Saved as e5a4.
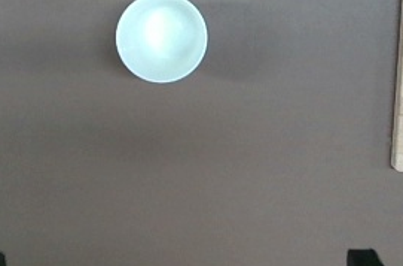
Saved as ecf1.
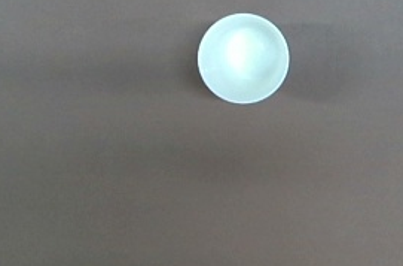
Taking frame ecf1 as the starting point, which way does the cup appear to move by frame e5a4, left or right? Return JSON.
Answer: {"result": "left"}
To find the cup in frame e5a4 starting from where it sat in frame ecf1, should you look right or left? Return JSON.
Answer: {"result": "left"}
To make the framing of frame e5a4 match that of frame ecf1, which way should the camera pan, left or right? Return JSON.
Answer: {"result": "left"}
